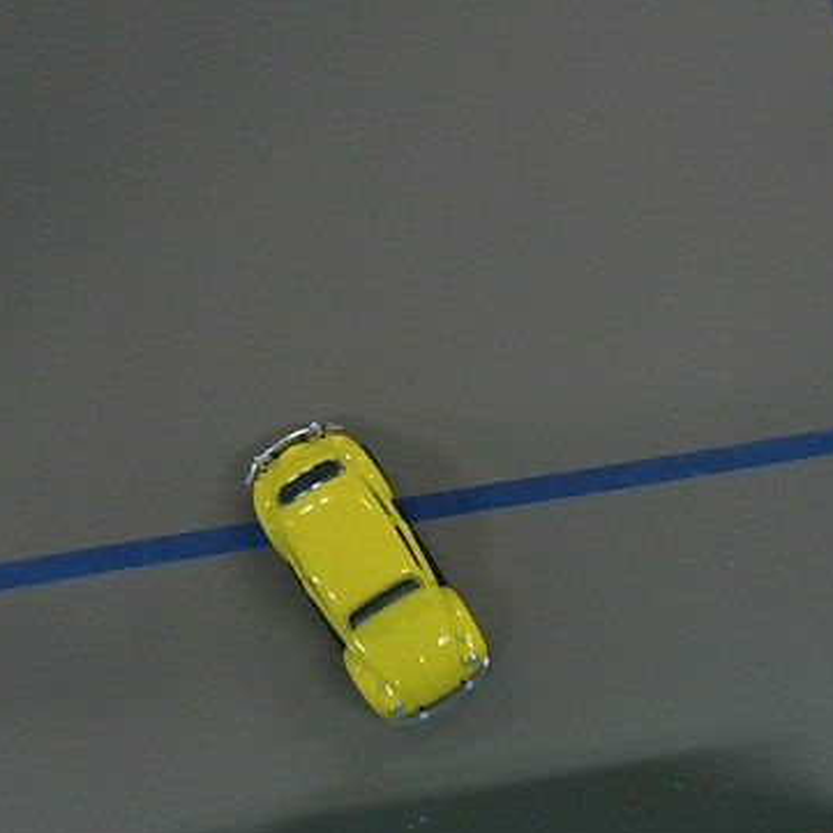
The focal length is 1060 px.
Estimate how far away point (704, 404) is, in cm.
41.8
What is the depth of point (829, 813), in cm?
39.8
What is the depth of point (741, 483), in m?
0.414
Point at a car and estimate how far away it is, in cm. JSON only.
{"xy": [416, 649], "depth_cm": 37.4}
